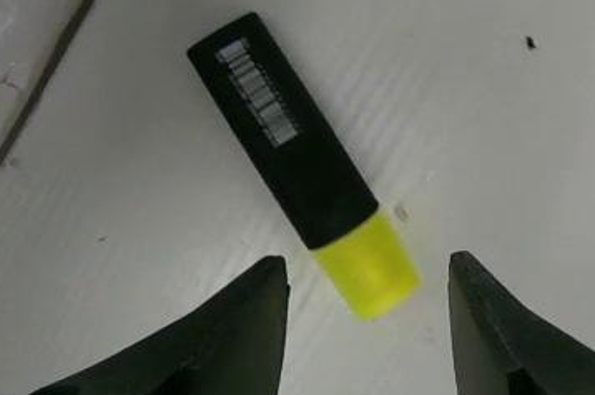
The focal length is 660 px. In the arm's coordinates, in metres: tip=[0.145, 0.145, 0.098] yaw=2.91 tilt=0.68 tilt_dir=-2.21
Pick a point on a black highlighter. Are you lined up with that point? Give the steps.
Black highlighter: pixel (280, 140)
Where the gripper would land, going straight down: (316, 202)
Offset right in the picture ~ -0.010 m
Offset up in the picture ~ 0.020 m
Picture right, in the arm's axes = (cos(yaw), sin(yaw)) = (cos(2.91), sin(2.91)) = (-0.973, 0.230)
Picture up, in the arm's axes = (-sin(yaw), cos(yaw)) = (-0.230, -0.973)
Move = offset right * picture right + offset up * picture up = -0.010 * (-0.973, 0.230) + 0.020 * (-0.230, -0.973) = (0.005, -0.022) m
New position = tip + move = (0.145, 0.145) + (0.005, -0.022) = (0.150, 0.123) m
Length of the move = sqrt(0.005**2 + (-0.022)**2) = 0.023 m
Lined up (within 0.02 m)? 0.023 >= 0.02, so no
